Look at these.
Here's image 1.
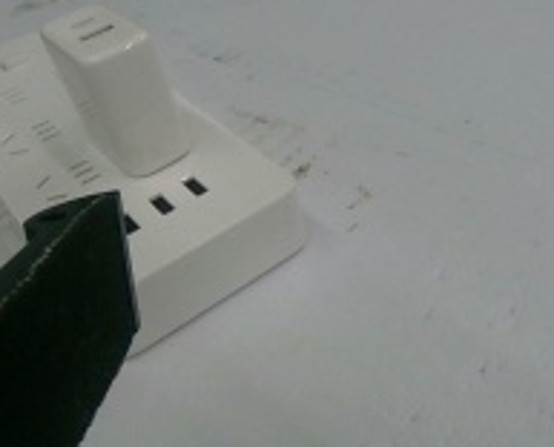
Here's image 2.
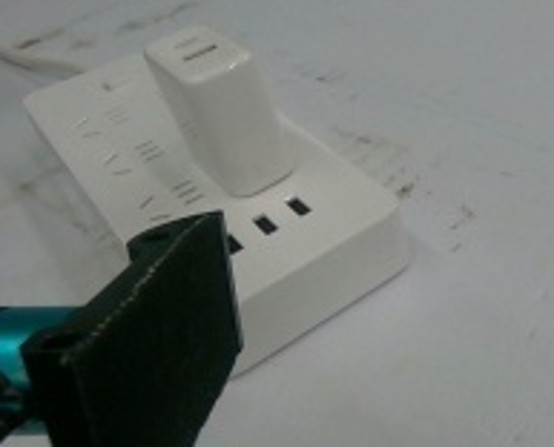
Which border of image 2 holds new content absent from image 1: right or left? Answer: left
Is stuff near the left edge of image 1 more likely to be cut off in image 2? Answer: no
